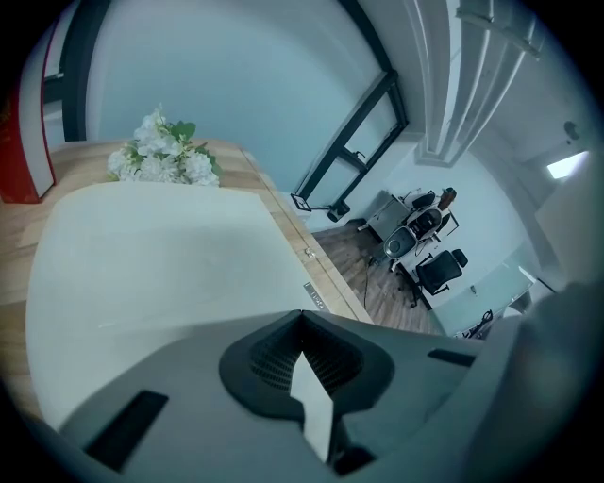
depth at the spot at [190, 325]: 2.5 inches.
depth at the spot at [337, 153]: 46.1 inches.
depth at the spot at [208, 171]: 7.0 inches.
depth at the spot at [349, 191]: 79.4 inches.
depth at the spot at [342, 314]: 8.1 inches.
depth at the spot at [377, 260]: 78.3 inches.
